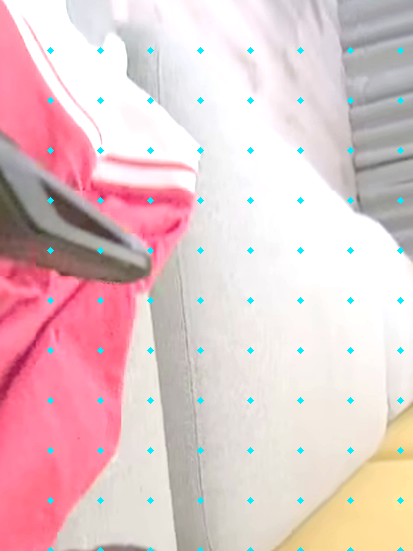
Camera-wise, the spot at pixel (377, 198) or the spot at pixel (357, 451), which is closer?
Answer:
The spot at pixel (357, 451)
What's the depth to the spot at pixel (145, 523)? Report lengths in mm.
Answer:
390mm
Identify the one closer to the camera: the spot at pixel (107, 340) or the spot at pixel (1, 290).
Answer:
The spot at pixel (1, 290)
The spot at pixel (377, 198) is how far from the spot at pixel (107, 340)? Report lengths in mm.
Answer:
3452mm
